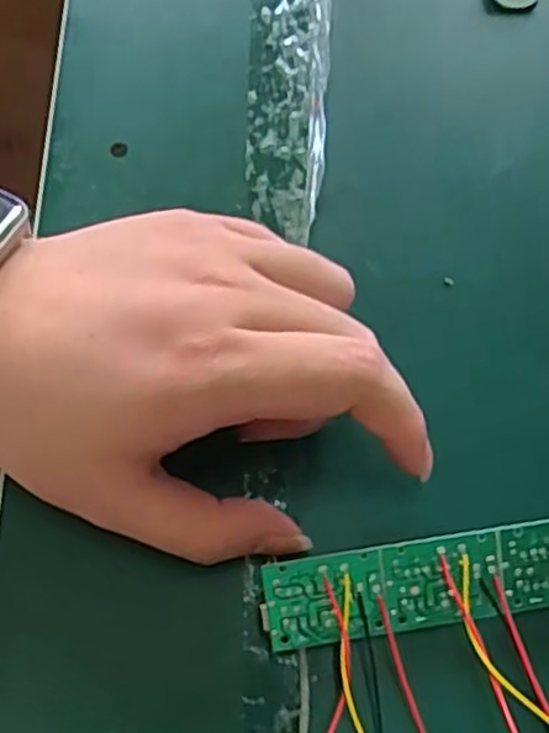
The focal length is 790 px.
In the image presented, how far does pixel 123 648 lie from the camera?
0.230 metres

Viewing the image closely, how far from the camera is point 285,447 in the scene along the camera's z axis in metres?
0.255

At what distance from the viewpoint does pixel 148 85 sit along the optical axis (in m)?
0.316

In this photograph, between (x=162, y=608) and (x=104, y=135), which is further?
(x=104, y=135)

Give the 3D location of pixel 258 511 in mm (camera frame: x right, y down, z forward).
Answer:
(-5, 43, 231)

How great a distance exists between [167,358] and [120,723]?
109mm

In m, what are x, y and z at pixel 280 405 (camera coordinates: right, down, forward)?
(0.002, 0.011, 0.214)

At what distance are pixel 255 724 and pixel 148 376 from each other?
10.6cm

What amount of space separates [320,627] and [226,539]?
3.7 centimetres

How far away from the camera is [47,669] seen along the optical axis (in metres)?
0.226

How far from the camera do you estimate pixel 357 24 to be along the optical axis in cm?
33.7

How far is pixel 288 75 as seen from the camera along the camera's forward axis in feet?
1.054

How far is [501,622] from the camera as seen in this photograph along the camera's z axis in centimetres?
23.0

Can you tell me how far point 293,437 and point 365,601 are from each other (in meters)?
0.057

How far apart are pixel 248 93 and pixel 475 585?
200 millimetres

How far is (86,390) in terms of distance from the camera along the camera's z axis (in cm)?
21.2

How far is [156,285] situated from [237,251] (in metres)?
0.029

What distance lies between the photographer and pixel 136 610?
9.20 inches

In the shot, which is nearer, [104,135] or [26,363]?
[26,363]

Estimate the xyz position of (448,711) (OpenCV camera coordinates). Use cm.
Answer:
(5.2, 10.2, 22.5)
